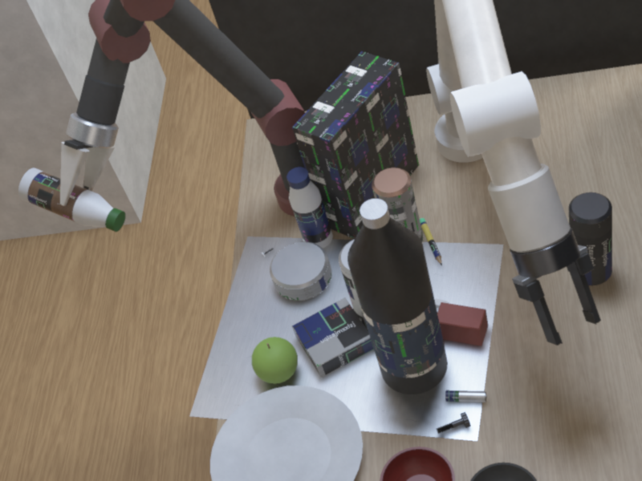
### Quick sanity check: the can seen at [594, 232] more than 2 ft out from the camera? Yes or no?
yes

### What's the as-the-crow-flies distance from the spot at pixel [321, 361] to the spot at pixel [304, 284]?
0.4 ft

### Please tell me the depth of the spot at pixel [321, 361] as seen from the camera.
4.5 ft

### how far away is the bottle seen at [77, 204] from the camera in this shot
4.7 ft

